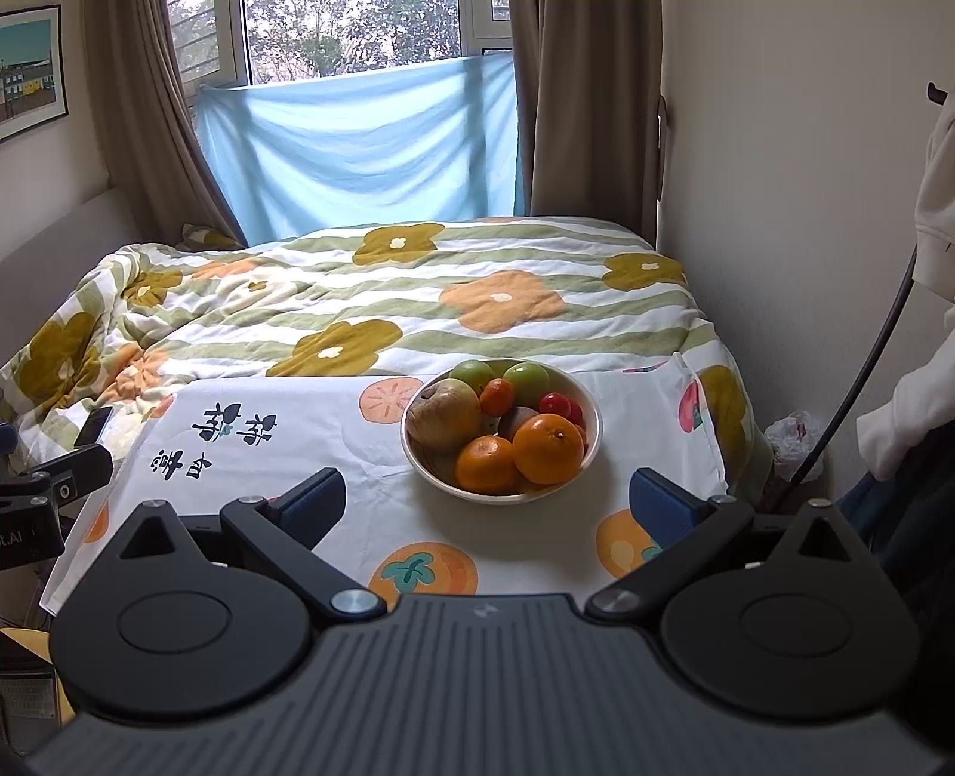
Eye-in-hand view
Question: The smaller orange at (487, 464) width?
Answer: 0.053 meters

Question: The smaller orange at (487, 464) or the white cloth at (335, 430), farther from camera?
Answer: The white cloth

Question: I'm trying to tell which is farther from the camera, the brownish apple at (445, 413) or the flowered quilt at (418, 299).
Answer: The flowered quilt

